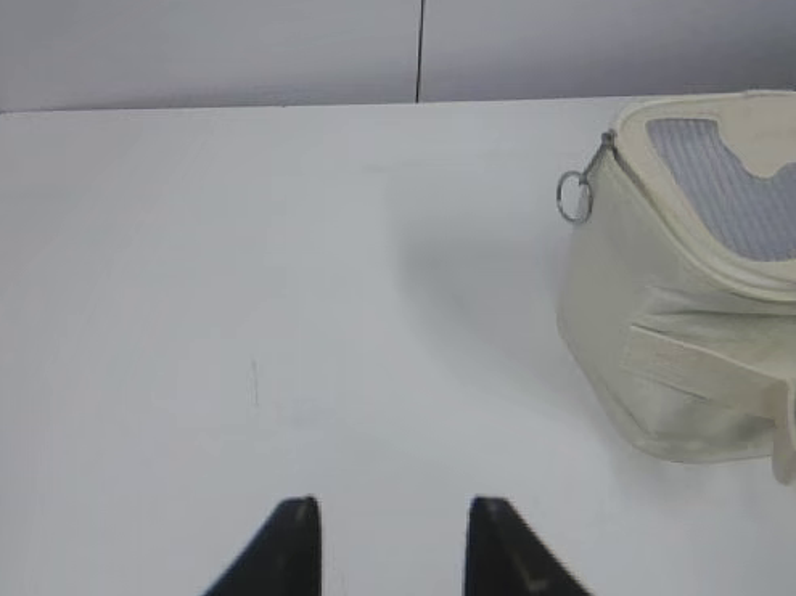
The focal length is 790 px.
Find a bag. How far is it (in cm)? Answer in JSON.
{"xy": [722, 317], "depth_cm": 37.3}
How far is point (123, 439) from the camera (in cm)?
44.9
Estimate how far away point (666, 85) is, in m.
0.770
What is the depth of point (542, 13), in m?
0.708
